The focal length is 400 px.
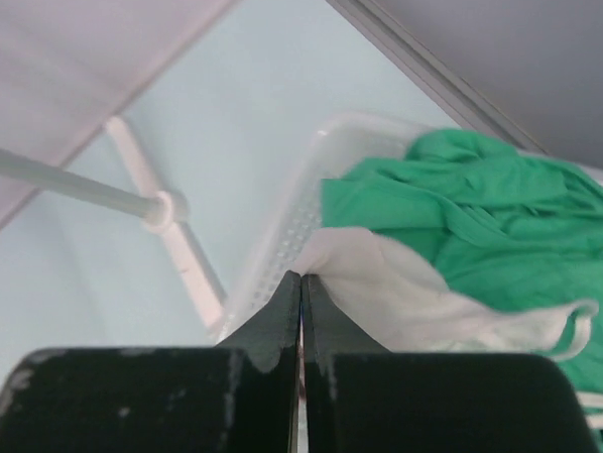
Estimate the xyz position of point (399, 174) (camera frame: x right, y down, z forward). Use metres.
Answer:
(0.070, -0.037, 0.281)

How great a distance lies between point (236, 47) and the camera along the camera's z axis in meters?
0.54

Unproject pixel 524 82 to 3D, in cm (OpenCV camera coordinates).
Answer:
(19.8, -12.8, 34.6)

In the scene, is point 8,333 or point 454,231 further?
point 8,333

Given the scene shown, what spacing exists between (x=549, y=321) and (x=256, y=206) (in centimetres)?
32.1

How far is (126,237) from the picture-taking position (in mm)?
538

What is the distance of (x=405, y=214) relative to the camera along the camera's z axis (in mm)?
269

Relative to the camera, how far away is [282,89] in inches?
19.55

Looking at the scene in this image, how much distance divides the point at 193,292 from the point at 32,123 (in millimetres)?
369

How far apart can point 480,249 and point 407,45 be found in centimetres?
30.6

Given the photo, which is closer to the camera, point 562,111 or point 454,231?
point 454,231

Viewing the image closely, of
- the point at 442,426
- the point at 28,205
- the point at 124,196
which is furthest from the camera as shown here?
the point at 28,205

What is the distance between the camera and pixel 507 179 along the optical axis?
0.25 m

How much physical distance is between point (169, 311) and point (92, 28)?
38.7 centimetres

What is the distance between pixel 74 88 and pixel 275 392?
0.65 metres

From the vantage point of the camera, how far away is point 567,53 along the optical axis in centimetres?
28.2

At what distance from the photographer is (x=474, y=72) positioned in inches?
15.89

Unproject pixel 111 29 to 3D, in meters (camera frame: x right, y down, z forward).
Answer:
(-0.259, -0.268, 0.537)

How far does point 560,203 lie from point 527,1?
5.84 inches

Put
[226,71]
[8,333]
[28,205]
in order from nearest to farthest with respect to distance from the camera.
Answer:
[226,71]
[8,333]
[28,205]

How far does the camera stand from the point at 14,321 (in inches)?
22.96

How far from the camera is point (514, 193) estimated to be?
24.7 centimetres

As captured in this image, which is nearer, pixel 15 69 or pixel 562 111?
pixel 562 111
